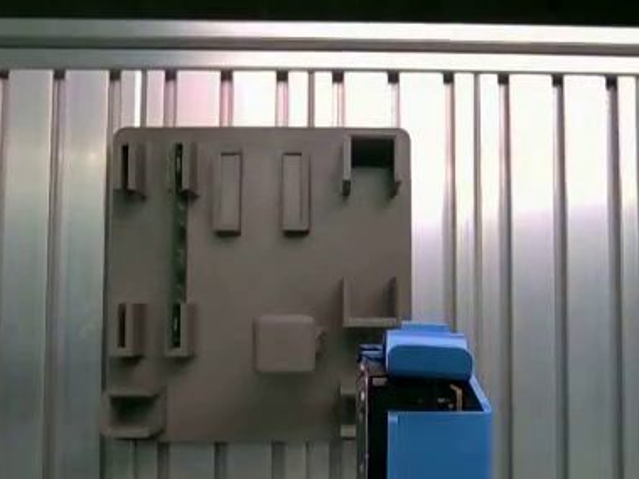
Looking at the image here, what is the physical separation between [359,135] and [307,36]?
101 mm

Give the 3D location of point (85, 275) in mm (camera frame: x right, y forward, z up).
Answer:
(-161, 474, -26)

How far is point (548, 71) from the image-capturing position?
1.578ft

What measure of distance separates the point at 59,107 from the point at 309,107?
6.92 inches

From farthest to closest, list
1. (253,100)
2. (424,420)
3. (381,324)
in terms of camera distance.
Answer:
(253,100) → (381,324) → (424,420)

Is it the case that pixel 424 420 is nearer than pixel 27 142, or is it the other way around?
pixel 424 420

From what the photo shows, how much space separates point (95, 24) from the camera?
1.632 feet

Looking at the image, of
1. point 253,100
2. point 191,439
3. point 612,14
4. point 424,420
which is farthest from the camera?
point 612,14

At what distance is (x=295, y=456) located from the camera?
0.451 metres

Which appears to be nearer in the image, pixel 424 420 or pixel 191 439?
pixel 424 420

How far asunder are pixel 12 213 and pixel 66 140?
6.3cm

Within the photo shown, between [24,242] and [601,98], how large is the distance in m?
0.421

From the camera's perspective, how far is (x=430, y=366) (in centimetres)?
12.9

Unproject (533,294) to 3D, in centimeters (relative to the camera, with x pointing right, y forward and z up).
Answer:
(15.1, 46.0, -3.9)

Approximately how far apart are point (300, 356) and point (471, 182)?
0.712ft

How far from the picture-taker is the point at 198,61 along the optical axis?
49.0cm

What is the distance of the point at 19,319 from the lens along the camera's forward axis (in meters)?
0.472

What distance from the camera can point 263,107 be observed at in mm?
484

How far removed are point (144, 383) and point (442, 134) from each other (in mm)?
270

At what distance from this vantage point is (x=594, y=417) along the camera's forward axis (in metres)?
0.446

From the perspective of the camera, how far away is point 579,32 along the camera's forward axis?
483 mm

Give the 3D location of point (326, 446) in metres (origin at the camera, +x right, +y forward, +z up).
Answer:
(0.005, 0.451, -0.143)

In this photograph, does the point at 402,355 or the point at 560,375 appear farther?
the point at 560,375
